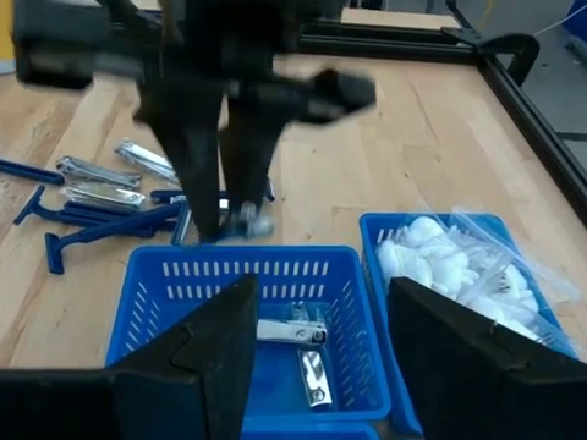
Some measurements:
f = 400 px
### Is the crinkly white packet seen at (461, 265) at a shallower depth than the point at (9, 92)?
Yep

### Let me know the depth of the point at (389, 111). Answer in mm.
499 millimeters

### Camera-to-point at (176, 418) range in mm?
48 millimeters

